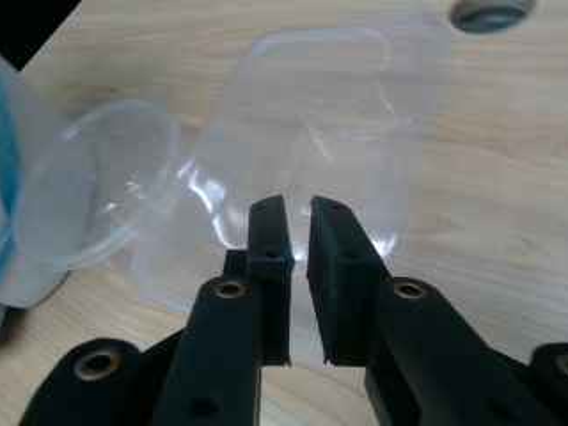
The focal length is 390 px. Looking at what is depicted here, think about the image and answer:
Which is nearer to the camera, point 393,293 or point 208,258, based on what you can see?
point 393,293

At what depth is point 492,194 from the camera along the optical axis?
20.9 centimetres

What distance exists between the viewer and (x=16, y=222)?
0.23m

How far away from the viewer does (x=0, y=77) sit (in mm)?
242

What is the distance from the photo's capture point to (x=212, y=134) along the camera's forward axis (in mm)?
306

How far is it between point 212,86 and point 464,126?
0.683ft

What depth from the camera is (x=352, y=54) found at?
0.971ft

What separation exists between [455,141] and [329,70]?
114 millimetres

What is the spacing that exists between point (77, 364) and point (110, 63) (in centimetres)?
45.4

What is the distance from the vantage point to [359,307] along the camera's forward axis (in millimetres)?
79

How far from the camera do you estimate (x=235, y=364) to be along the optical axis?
0.176 feet

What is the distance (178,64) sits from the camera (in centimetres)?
37.4

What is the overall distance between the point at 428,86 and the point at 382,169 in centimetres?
6.9

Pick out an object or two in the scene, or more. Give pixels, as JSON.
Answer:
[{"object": "clear rectangular container", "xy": [300, 151]}]

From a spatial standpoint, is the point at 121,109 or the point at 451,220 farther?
the point at 121,109

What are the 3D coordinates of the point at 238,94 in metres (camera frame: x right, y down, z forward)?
(-0.038, -0.098, 0.319)

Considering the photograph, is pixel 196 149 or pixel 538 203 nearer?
pixel 538 203

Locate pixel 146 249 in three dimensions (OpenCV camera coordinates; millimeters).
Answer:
(-99, 26, 270)
